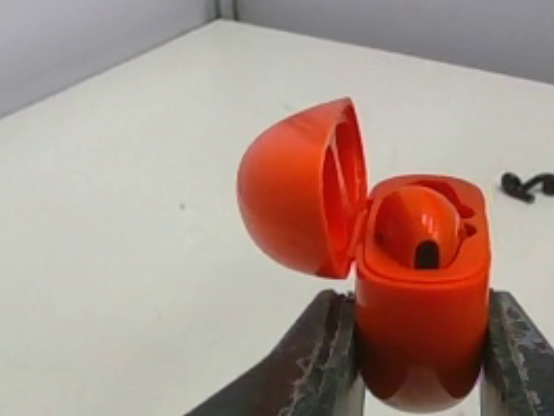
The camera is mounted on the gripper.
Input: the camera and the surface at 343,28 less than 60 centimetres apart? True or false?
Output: False.
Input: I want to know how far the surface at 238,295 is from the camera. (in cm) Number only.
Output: 50.9
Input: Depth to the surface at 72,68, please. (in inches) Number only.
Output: 33.0
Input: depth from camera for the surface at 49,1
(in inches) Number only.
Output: 31.5
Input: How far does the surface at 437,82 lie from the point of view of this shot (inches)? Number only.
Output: 30.1
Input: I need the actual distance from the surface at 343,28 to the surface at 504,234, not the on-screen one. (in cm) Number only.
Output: 43.6
